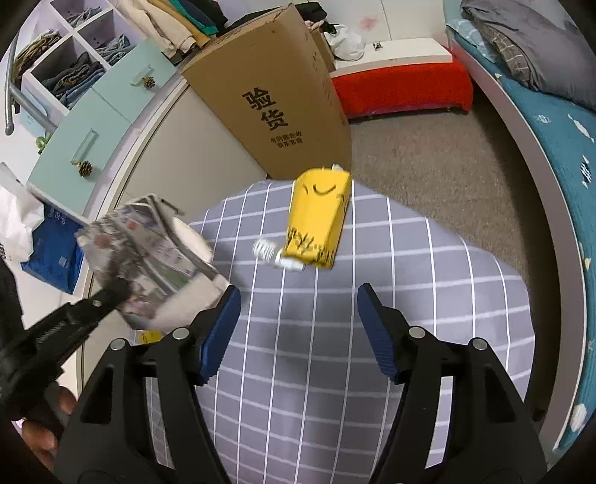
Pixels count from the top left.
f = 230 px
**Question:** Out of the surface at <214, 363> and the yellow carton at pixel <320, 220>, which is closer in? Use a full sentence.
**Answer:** For the surface at <214, 363> versus the yellow carton at pixel <320, 220>, closer to the camera is the surface at <214, 363>.

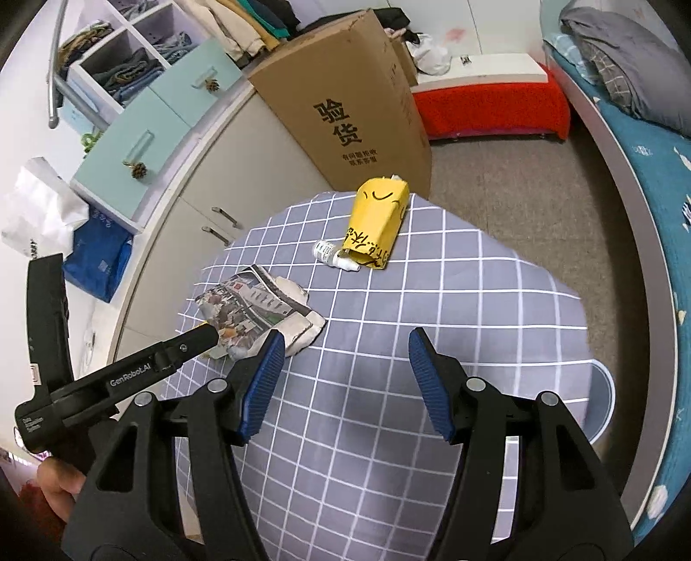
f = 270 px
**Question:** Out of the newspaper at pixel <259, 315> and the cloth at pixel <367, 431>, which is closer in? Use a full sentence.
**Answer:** For the newspaper at pixel <259, 315> versus the cloth at pixel <367, 431>, closer to the camera is the cloth.

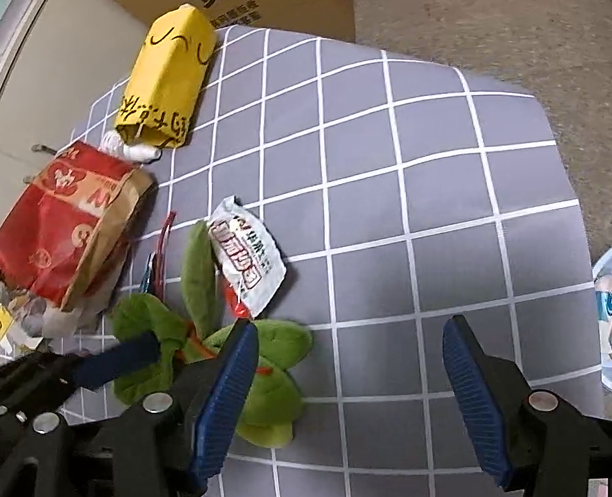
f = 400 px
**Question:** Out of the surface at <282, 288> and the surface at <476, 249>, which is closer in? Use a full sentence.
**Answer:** For the surface at <282, 288> versus the surface at <476, 249>, closer to the camera is the surface at <476, 249>.

